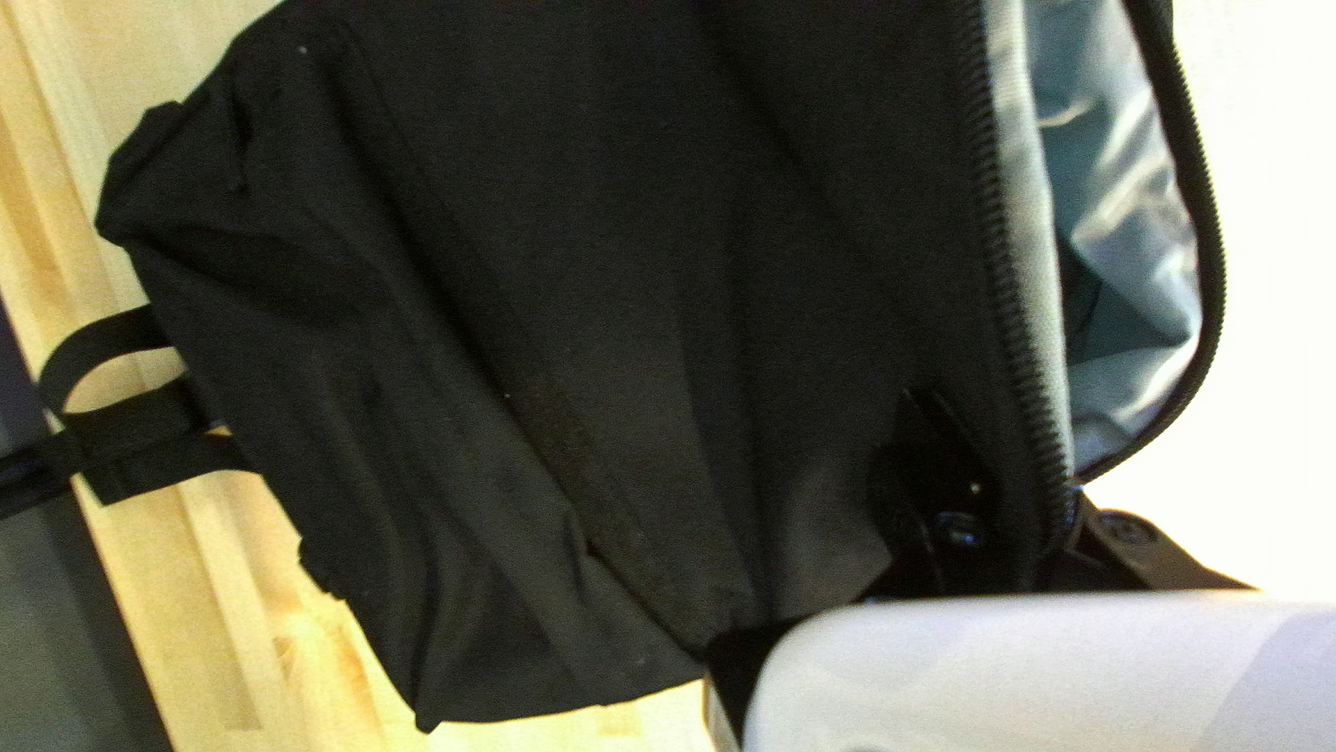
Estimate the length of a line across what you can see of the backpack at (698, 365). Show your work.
Actual size ≈ 50.1 cm
Edges: (46, 365), (1209, 365)
Size in the image = 1209 - 46 = 1163 px
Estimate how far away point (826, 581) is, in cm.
27.4
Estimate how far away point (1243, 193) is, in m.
0.32
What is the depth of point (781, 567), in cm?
27.7
